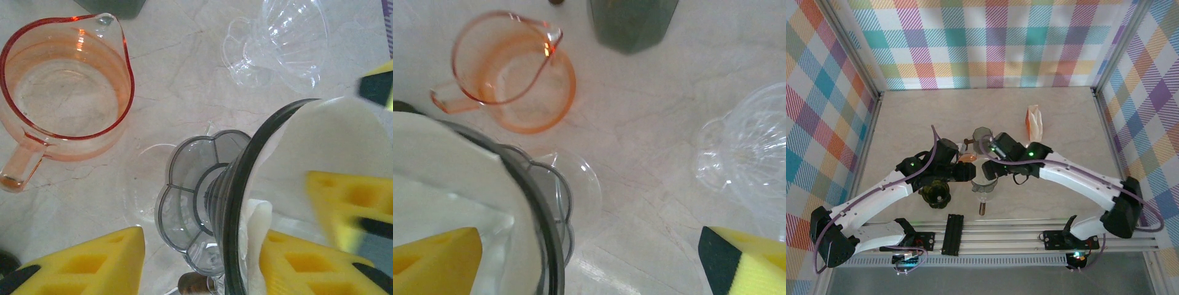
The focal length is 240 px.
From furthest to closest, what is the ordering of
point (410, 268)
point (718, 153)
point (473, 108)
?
point (473, 108) > point (718, 153) > point (410, 268)

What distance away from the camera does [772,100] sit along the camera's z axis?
18.1cm

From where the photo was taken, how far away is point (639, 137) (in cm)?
25.8

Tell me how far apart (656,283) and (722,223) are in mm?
92

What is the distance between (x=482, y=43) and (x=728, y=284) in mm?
288

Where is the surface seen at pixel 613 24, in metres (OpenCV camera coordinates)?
(0.030, -0.138, 0.267)

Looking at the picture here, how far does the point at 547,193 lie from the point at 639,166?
0.342 feet

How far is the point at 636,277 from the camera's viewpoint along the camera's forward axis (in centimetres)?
25.1

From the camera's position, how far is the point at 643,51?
26.3 centimetres

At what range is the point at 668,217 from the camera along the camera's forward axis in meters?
0.251

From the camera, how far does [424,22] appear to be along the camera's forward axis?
0.954 feet

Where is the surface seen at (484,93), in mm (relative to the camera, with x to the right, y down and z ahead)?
(-115, -62, 271)

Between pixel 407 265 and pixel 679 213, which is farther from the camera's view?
pixel 679 213

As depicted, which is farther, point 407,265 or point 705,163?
point 705,163

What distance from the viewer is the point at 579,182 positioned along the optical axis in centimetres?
26.2

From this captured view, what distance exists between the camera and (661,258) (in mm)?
249

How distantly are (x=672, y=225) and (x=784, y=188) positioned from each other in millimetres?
117

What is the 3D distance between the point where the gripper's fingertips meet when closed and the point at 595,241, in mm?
176

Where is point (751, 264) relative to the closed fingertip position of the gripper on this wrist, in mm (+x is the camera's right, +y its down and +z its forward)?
(44, -3, -27)

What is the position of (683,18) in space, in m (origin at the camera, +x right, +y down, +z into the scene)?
(0.106, -0.141, 0.261)

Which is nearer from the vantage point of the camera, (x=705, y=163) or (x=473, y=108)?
(x=705, y=163)

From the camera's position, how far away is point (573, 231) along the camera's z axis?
0.851 feet

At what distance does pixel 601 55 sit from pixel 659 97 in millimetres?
79

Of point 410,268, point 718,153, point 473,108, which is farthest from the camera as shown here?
point 473,108

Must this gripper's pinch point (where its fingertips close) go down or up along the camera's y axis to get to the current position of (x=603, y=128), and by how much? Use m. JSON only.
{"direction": "up", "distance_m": 0.056}

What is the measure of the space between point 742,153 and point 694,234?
9.6 centimetres

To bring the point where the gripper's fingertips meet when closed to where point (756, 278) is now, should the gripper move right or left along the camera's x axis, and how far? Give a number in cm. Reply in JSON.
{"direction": "right", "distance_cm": 4.4}
